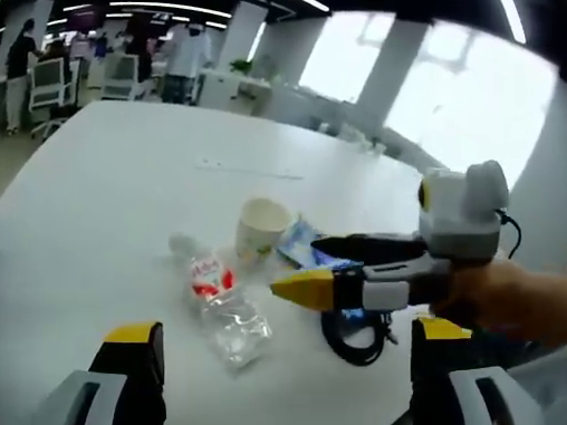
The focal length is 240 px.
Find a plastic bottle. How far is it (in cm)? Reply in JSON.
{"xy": [238, 332], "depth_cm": 21.5}
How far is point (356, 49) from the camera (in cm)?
283.9
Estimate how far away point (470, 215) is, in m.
0.127
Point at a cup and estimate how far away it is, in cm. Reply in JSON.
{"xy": [265, 219], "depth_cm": 31.3}
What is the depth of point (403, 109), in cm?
233.2
